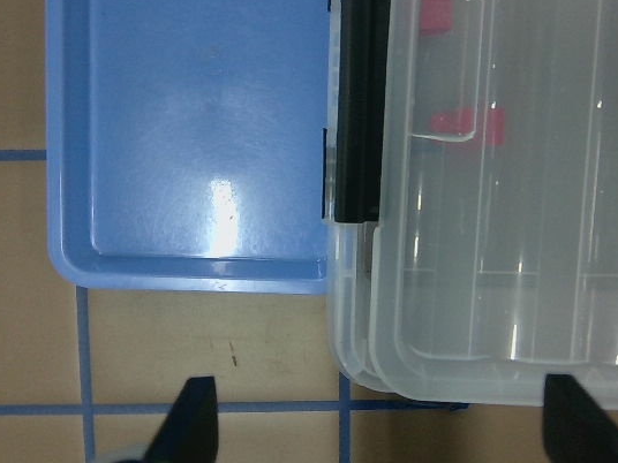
> Sideways direction to move the gripper away from the tray located at column 202, row 106?
Right
> Where is the latch relative to the tray located at column 202, row 106 in the image, left or right?
Right
> Look at the tray located at column 202, row 106: is the red block located at column 466, row 122 to its left or its right in the photo?
Right
> does moving the latch to the tray located at column 202, row 106 mean bringing it closer to the camera or farther from the camera?
Farther
